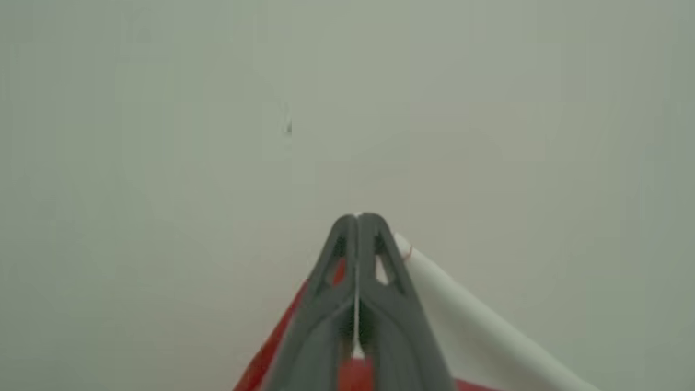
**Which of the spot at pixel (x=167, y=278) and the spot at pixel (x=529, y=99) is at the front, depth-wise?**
the spot at pixel (x=167, y=278)

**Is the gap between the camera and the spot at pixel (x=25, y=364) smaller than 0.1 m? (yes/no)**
no

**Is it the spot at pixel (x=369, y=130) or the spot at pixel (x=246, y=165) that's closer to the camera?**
the spot at pixel (x=246, y=165)

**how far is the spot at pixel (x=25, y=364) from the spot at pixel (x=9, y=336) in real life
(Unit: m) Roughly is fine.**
about 0.03 m

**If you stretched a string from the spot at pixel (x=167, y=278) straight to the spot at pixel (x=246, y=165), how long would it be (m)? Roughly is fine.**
about 0.11 m

